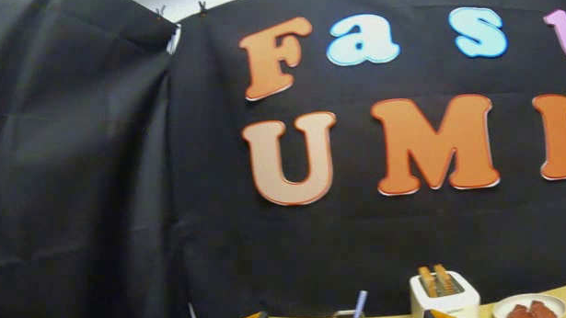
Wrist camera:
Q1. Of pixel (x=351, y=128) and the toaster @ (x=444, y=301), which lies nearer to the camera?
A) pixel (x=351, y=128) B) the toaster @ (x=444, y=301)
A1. B

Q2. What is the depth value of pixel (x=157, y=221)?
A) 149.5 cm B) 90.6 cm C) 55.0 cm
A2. B

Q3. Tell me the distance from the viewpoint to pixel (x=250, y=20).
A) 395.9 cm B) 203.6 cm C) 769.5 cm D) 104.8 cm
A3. D

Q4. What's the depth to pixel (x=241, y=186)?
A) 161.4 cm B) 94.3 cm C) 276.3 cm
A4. B

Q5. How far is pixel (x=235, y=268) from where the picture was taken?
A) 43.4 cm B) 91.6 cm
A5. B

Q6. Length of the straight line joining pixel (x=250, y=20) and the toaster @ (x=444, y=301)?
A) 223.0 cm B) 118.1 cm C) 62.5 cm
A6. B

